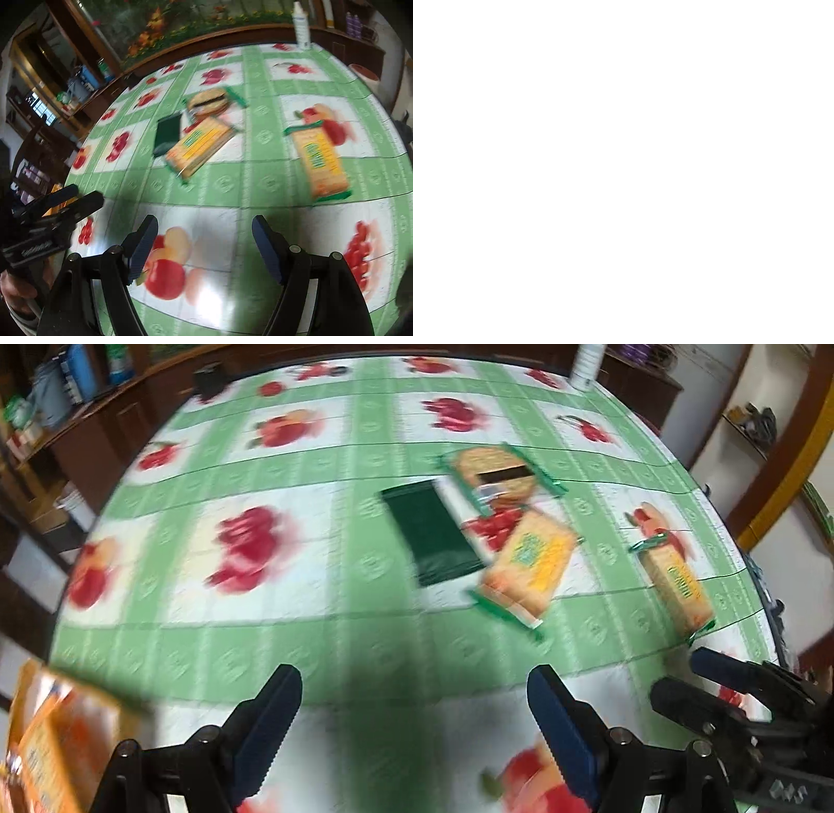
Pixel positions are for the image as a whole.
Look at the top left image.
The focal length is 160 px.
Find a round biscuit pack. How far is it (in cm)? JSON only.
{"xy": [209, 102], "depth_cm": 24.6}
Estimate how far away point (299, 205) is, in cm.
13.8
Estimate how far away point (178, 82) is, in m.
0.383
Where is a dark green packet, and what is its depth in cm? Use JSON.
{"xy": [168, 132], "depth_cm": 26.2}
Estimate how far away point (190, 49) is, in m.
0.906
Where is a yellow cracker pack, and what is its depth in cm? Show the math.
Location: (199, 147)
Edges: (173, 169), (224, 121)
Size in the image = sqrt((224 - 173)**2 + (169 - 121)**2) = 70 px
True size ~ 9.3 cm
Depth = focal length * true size / size in the image = 160 * 9.3 / 70 = 21.3 cm
